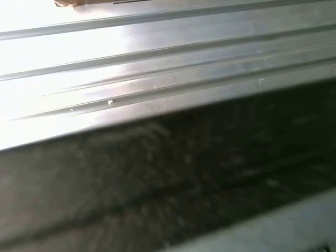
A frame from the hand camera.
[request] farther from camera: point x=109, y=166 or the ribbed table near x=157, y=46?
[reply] The ribbed table near x=157, y=46.
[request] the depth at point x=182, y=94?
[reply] 21.1 cm.
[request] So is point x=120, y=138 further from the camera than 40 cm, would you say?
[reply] No.
